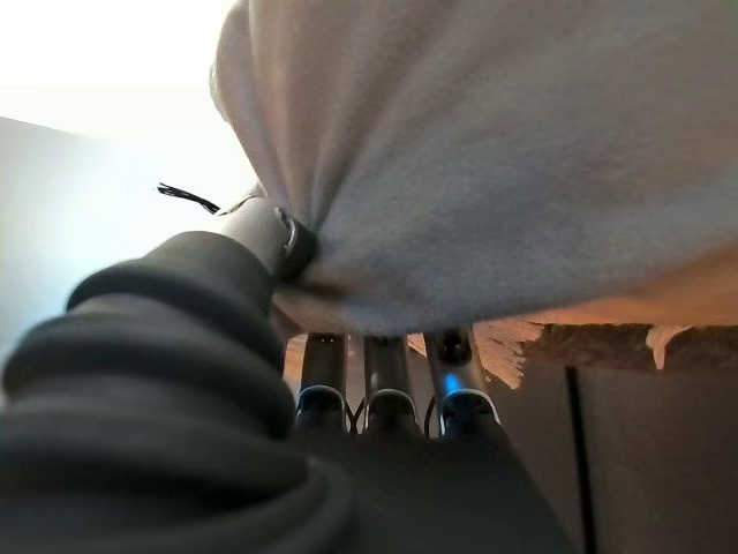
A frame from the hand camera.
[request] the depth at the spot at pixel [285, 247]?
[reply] approximately 9.1 cm
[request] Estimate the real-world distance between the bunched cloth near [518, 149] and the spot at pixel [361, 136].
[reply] approximately 3.6 cm
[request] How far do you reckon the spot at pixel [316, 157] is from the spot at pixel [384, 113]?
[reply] approximately 2.1 cm
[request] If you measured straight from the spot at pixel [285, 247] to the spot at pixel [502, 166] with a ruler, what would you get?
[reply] approximately 5.4 cm
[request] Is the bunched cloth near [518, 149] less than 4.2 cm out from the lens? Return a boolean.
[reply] false
